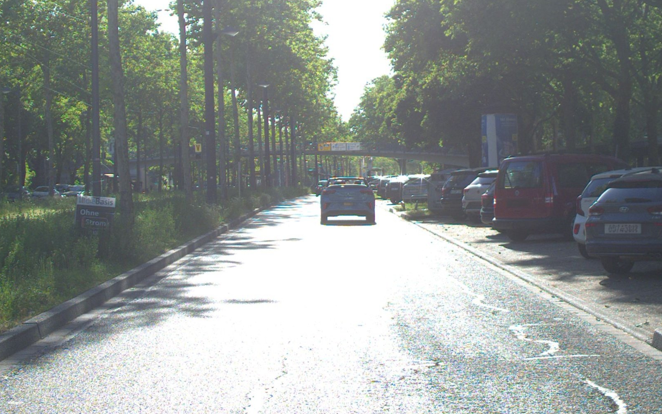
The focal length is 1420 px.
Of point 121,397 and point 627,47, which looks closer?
point 121,397

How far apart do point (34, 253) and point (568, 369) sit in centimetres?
865

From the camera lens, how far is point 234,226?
36955 mm

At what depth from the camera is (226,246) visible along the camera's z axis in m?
30.2

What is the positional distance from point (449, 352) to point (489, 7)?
2770cm

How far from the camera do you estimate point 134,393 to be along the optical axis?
997cm

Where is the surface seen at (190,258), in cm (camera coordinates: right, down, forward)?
(-254, 92, 2554)

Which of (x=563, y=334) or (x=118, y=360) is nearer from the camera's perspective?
(x=118, y=360)

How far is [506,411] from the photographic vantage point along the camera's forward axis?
9272 mm

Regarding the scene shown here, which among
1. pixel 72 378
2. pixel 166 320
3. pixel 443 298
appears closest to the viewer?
pixel 72 378

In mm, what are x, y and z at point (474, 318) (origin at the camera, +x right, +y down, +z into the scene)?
(1518, 1173, 15017)

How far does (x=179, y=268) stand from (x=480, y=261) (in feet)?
17.8

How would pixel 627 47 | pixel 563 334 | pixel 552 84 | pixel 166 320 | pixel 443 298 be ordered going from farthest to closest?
pixel 552 84
pixel 627 47
pixel 443 298
pixel 166 320
pixel 563 334

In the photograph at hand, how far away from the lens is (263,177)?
79081mm

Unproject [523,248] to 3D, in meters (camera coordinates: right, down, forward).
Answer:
(3.74, 0.81, 27.54)

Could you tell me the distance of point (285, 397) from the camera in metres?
9.78

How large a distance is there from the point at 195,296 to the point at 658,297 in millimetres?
5653

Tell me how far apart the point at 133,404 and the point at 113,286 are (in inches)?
324

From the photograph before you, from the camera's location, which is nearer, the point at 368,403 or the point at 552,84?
the point at 368,403

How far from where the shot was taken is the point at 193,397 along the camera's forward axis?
31.8ft

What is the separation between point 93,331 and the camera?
13799 mm

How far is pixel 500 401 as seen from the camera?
375 inches

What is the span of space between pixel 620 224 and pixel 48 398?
1127 centimetres
